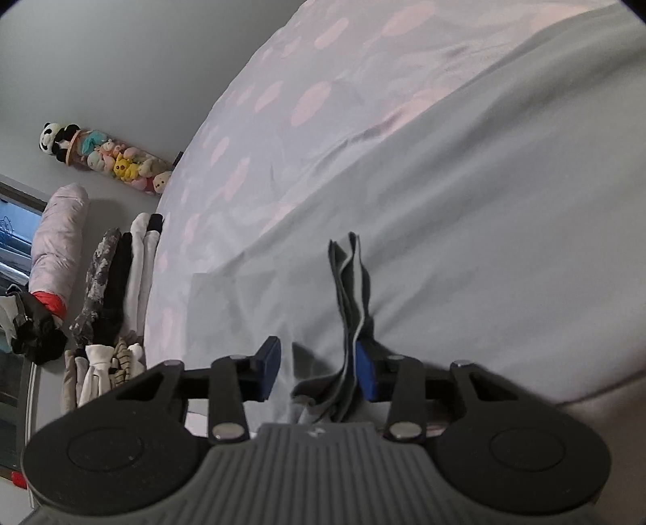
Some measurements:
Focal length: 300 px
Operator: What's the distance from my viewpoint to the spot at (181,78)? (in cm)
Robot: Approximately 136.4 cm.
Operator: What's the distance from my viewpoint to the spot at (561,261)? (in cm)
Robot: Approximately 8.5 cm.
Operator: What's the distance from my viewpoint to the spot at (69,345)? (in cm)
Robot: Approximately 115.6 cm.
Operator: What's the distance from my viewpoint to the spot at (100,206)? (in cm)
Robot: Approximately 161.8 cm.
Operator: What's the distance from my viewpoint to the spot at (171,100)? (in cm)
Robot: Approximately 147.7 cm.
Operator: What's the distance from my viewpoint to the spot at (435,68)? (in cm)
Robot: Approximately 16.1 cm.
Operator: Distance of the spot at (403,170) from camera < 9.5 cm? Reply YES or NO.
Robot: NO
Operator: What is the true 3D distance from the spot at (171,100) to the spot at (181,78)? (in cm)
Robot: approx 17.1 cm
